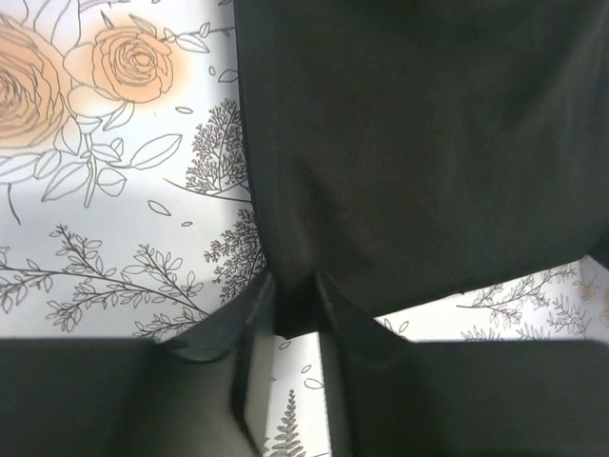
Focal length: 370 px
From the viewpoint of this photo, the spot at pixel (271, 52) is 14cm away.
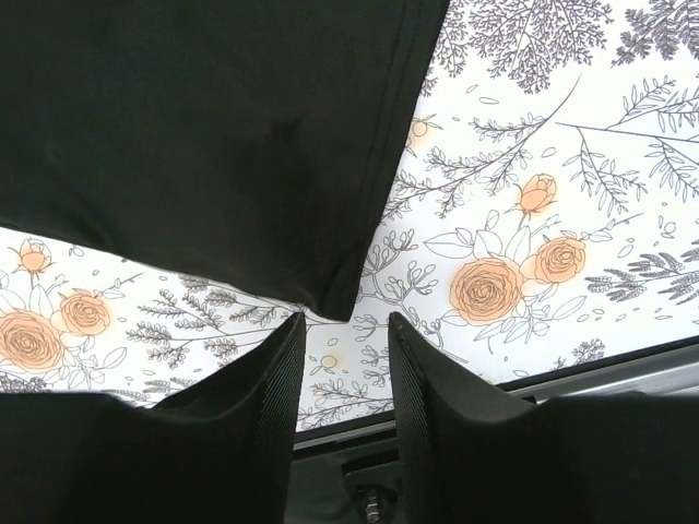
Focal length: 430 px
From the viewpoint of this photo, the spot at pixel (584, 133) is 20cm away.
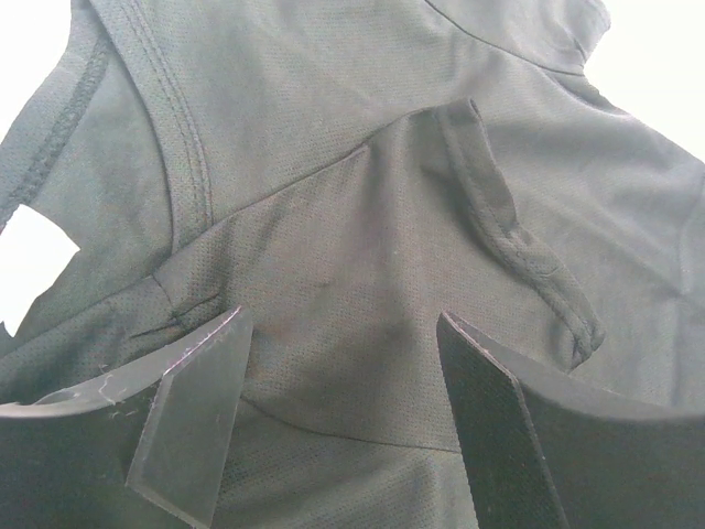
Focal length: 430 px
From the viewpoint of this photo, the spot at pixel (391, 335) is 18cm away.
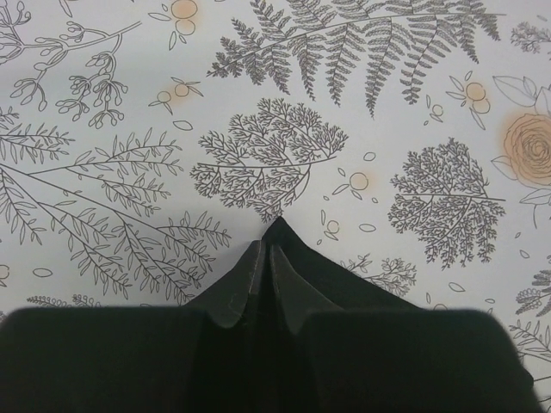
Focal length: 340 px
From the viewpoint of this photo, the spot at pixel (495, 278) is 16cm away.
